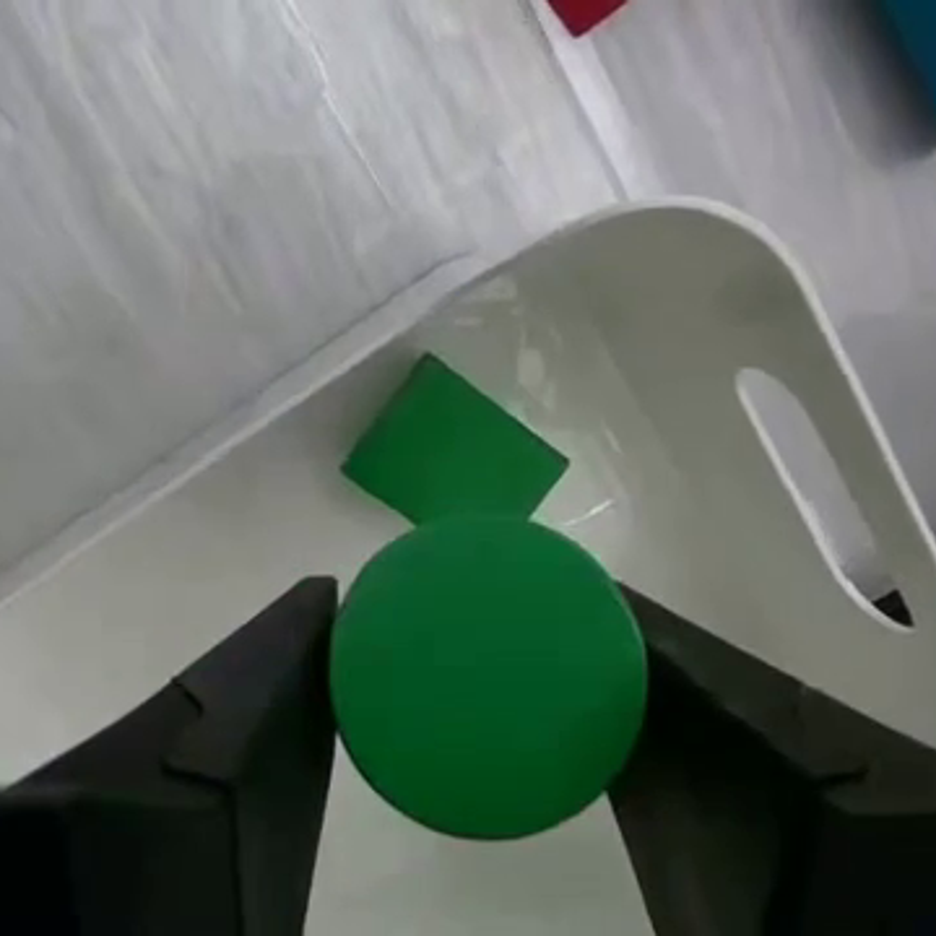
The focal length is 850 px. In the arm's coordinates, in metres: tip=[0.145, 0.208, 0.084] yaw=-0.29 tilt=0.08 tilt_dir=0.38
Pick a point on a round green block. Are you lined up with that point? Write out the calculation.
Round green block: at (487, 586)
Spot straight below the gripper: (473, 611)
Offset right in the image ≈ -0.004 m
Offset up in the image ≈ 0.017 m
Image right, in the arm's axes = (cos(yaw), sin(yaw)) = (cos(-0.29), sin(-0.29)) = (0.958, -0.286)
Image up, in the arm's axes = (-sin(yaw), cos(yaw)) = (0.286, 0.958)
Move = offset right · image right + offset up · image up = -0.004 · (0.958, -0.286) + 0.017 · (0.286, 0.958) = (0.001, 0.017) m
New position = tip + move = (0.145, 0.208) + (0.001, 0.017) = (0.146, 0.225) m
Length of the move = √(0.001² + 0.017²) = 0.017 m
Lined up (within 0.02 m)? 0.017 < 0.02, so yes
